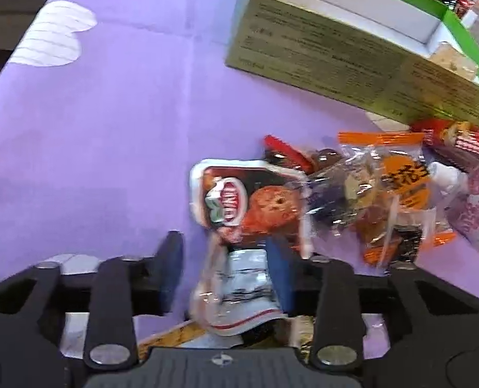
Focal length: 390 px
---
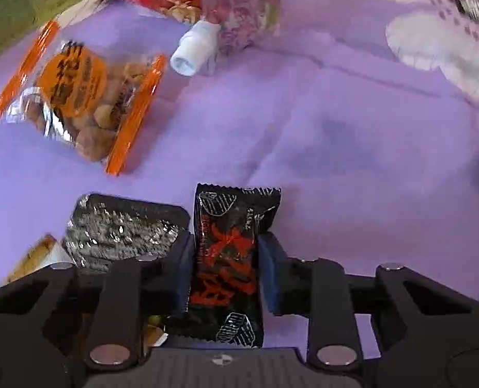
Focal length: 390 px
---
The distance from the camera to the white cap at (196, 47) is 0.189 meters.
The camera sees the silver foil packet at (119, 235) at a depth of 0.171 meters.
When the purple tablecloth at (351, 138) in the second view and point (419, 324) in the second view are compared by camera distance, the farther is the purple tablecloth at (351, 138) in the second view.
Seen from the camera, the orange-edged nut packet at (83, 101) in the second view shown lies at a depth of 0.191 meters.
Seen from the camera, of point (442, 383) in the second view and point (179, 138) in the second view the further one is point (179, 138) in the second view.
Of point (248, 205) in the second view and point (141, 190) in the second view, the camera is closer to point (248, 205) in the second view.
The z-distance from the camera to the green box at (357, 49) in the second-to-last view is 0.276 meters.
